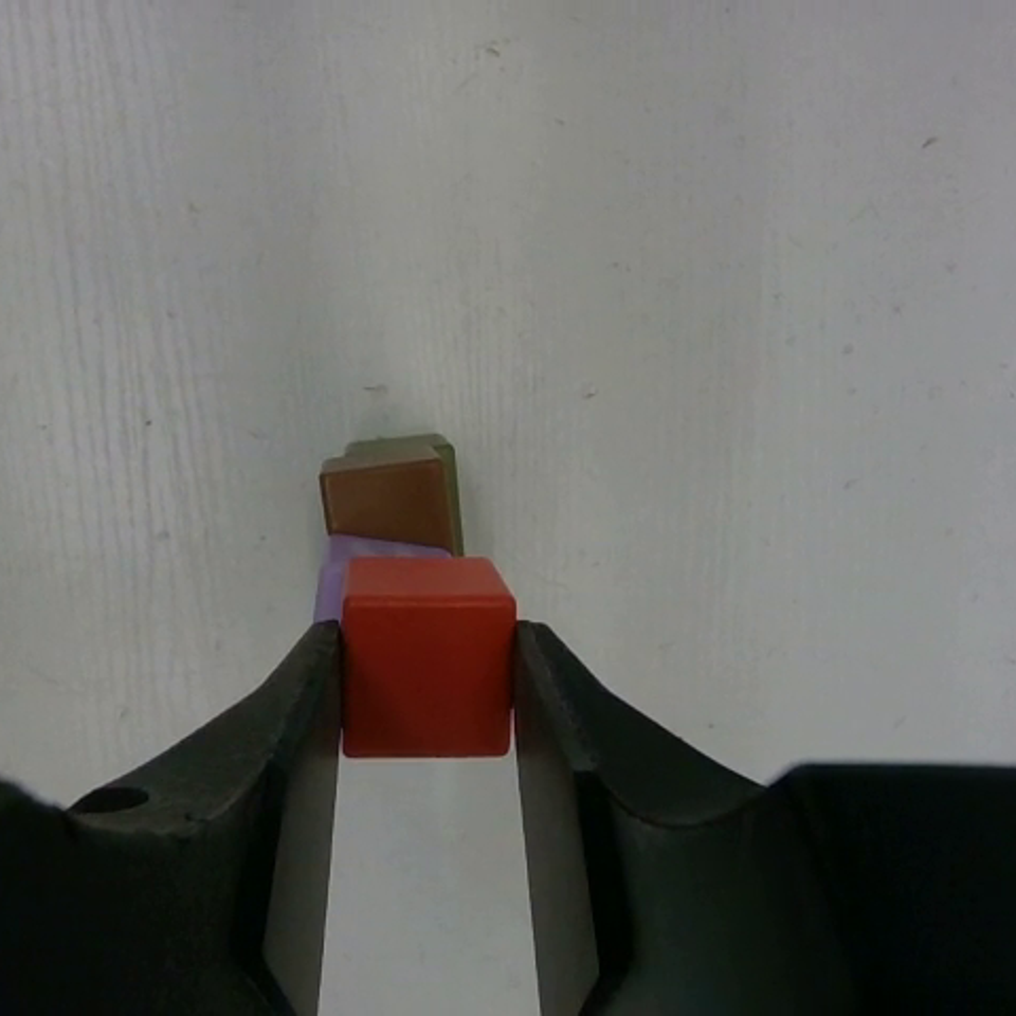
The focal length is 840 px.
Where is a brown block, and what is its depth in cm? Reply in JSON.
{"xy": [386, 496], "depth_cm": 19.9}
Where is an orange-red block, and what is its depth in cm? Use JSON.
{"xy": [428, 625], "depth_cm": 14.0}
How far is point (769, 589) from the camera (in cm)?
27.5
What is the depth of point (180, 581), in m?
0.26
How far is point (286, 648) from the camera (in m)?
0.26
